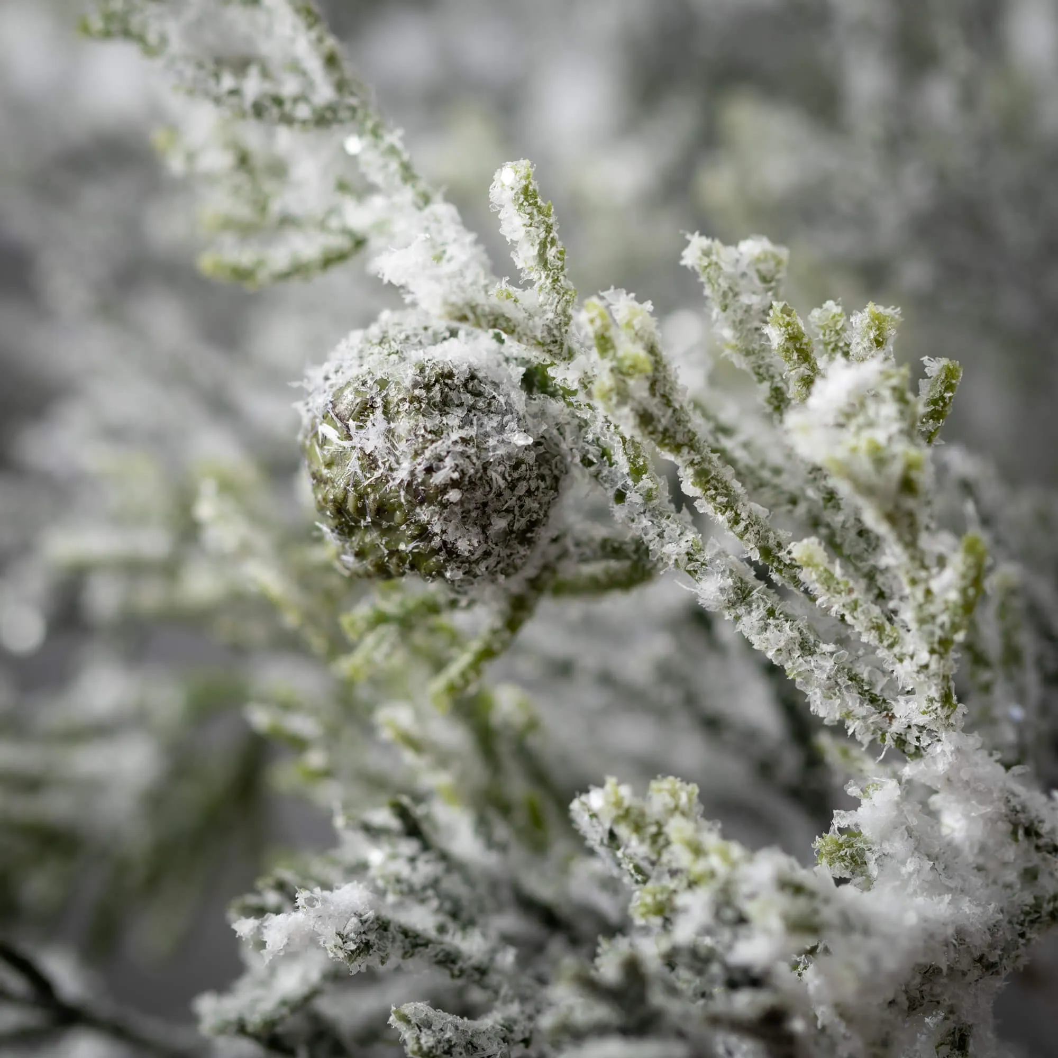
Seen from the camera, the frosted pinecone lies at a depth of 53 millimeters.
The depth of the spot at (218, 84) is 62 millimeters.
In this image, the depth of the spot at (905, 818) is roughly 55 millimeters.
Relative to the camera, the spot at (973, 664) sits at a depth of 67 millimeters.
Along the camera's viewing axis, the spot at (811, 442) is 49 millimeters out.
